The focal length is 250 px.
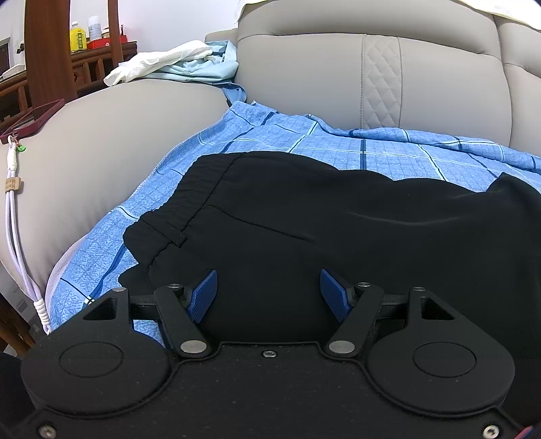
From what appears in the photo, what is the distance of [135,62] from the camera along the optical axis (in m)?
0.426

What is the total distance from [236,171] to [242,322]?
0.131 m

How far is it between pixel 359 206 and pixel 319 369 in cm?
15.5

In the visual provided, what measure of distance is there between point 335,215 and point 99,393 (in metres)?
0.176

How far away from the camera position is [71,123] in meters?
0.276

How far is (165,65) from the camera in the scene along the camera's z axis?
449 millimetres

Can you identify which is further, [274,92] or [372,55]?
[274,92]

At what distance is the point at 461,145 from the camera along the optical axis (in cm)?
35.1

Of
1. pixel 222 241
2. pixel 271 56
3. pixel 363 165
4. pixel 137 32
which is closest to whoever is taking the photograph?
pixel 222 241

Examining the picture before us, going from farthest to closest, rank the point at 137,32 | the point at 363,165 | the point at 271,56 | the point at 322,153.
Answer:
1. the point at 137,32
2. the point at 271,56
3. the point at 322,153
4. the point at 363,165

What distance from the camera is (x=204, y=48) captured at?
1.735 feet

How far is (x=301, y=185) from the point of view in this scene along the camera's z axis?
204 mm

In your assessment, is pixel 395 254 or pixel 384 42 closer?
pixel 395 254

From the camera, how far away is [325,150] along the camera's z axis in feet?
1.140

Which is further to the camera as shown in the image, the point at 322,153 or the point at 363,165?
the point at 322,153

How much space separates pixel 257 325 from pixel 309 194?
0.365 feet

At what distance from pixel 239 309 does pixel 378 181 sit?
15.6 cm

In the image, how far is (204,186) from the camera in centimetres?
21.1

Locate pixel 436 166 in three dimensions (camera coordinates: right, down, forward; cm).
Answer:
(21.8, -6.2, 27.8)

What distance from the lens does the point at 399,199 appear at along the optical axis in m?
0.189

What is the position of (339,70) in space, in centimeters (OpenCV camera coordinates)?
(14.1, -29.2, 44.3)

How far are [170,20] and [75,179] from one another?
3.356 ft

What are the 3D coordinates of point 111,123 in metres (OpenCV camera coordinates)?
(-0.244, -0.140, 0.317)
